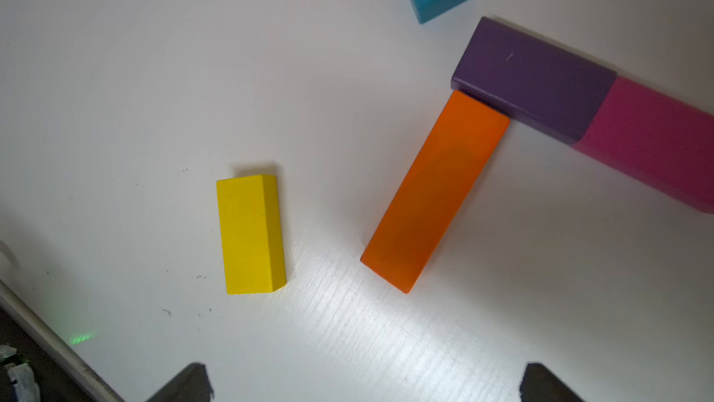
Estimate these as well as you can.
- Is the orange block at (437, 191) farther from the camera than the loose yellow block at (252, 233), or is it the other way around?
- The loose yellow block is further.
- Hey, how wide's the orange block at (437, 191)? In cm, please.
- That'd be about 2.9 centimetres.
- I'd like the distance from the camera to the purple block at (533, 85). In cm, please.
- Approximately 13.4 centimetres.
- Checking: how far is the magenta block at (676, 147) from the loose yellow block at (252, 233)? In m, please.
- Best guess: 0.192 metres.
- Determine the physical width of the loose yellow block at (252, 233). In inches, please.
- Approximately 1.3 inches.
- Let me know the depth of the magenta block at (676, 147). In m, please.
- The depth is 0.122 metres.
